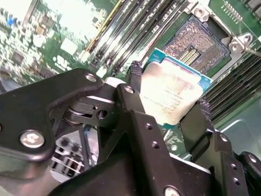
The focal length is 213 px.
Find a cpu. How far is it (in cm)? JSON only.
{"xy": [174, 93], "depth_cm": 14.3}
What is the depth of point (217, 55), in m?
0.200
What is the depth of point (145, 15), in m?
0.183
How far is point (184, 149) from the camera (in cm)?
27.8
